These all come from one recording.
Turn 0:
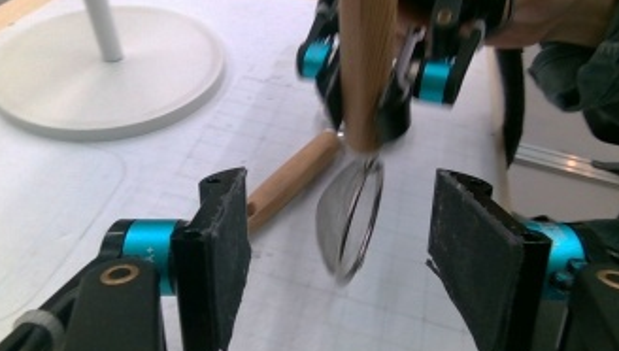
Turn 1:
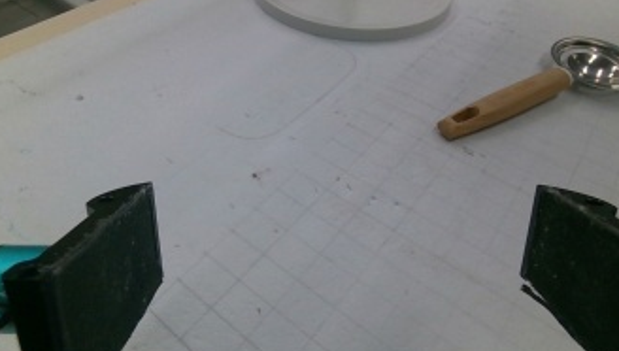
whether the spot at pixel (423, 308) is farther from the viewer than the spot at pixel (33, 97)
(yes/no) No.
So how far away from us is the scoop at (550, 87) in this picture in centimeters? About 30.8 cm.
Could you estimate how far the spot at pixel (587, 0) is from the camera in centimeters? About 45.2 cm.
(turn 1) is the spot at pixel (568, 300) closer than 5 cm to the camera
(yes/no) No.
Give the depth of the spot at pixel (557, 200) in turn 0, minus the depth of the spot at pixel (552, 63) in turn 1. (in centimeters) 83.2 cm.
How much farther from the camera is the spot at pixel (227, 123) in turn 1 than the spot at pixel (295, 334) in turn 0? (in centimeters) 5.6 cm.
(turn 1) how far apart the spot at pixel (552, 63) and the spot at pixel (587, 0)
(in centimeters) About 15.5 cm.
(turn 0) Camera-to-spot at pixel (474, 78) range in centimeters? About 43.4 cm.
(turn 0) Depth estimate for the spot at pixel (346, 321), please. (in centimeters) About 23.9 cm.
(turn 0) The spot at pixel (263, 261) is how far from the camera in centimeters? About 26.1 cm.
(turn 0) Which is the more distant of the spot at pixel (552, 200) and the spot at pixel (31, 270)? The spot at pixel (552, 200).
